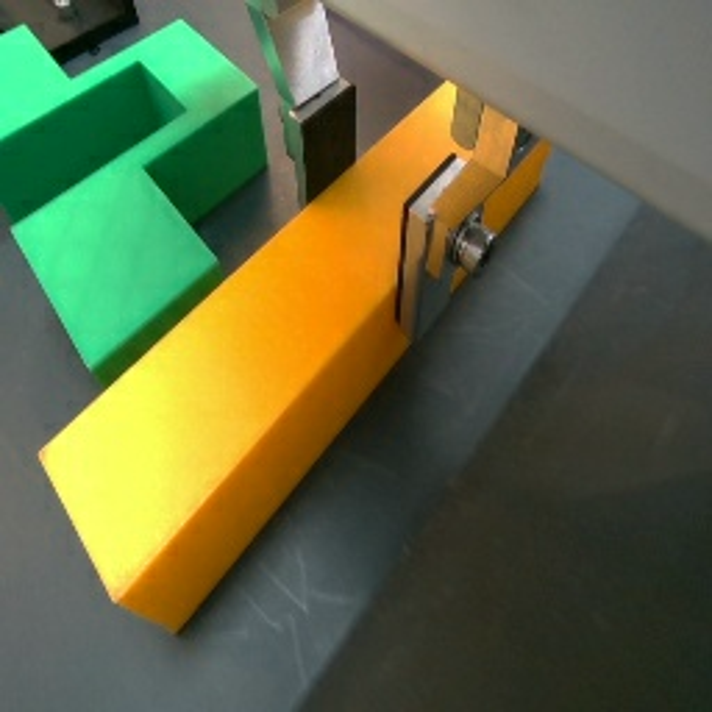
1. What distance separates the spot at pixel (365, 518) from the camera? (in m) Return JSON.
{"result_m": 0.135}
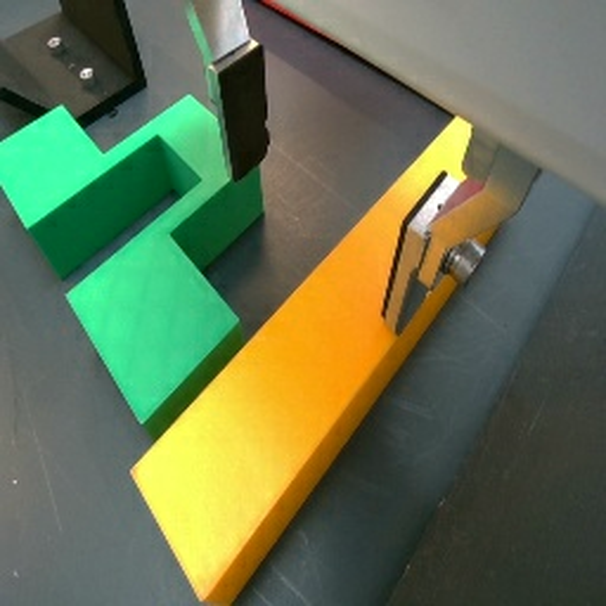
2. What distance separates the spot at pixel (185, 462) from the camera? (in m) Return JSON.
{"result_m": 0.114}
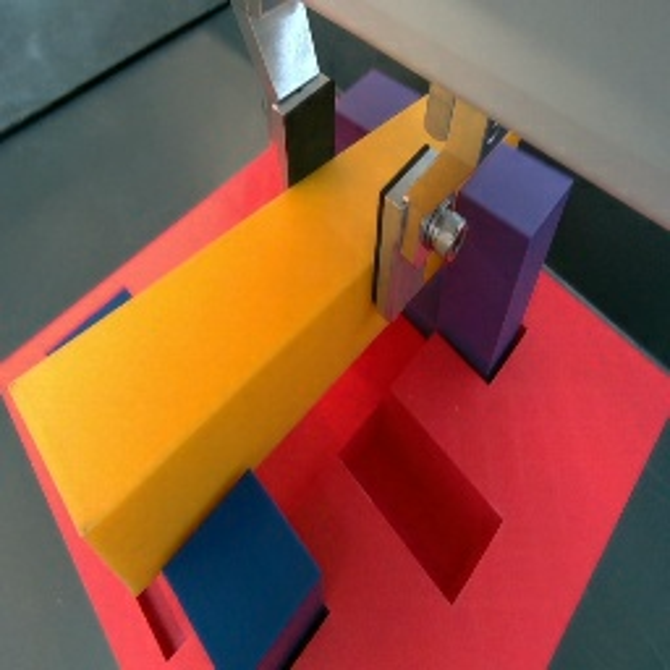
3. What distance separates the spot at pixel (451, 404) from the camera? (in m) Return JSON.
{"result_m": 0.184}
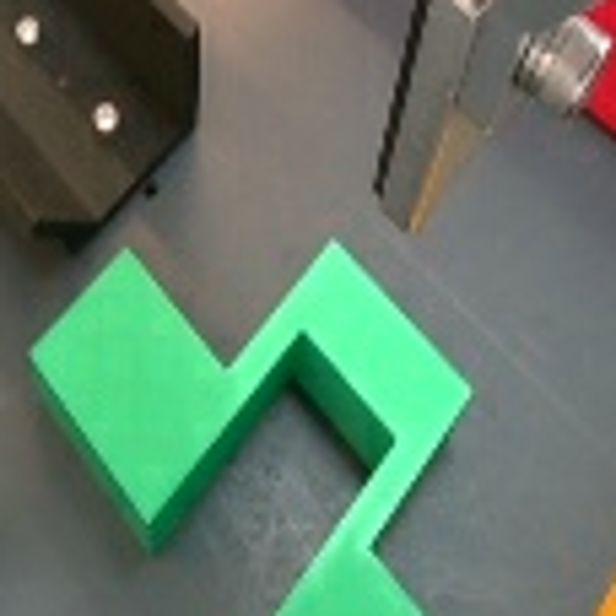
4. What distance separates the spot at pixel (364, 186) from the camera? (in m) Return JSON.
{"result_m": 0.353}
